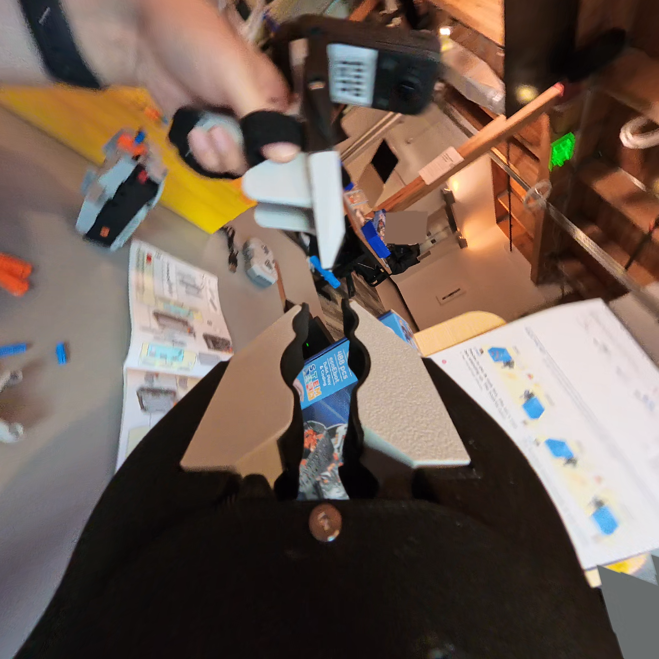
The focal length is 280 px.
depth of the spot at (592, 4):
223.7 cm.
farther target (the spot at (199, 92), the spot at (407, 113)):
The spot at (407, 113).
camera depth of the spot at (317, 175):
15.9 cm.
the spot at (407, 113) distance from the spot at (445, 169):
364.2 cm.
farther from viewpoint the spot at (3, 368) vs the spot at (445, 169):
The spot at (445, 169).
